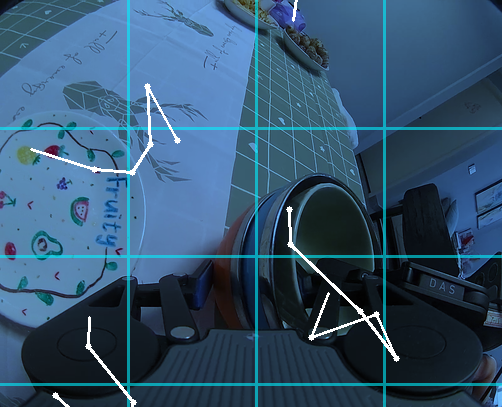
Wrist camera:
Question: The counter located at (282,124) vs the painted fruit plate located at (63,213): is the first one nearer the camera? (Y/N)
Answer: N

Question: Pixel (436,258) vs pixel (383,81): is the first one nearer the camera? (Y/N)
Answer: Y

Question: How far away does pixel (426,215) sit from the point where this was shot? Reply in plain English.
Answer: Roughly 73.0 centimetres from the viewpoint.

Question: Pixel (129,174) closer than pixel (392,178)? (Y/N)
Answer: Y

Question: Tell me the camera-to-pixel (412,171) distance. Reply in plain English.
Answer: Maybe 203.9 centimetres.

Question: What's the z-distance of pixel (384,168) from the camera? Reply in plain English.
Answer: Depth: 235.6 centimetres.

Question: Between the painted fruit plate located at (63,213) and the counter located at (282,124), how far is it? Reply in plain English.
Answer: They're about 32.0 centimetres apart.

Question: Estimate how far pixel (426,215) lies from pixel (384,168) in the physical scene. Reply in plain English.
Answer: Straight line: 189.6 centimetres.

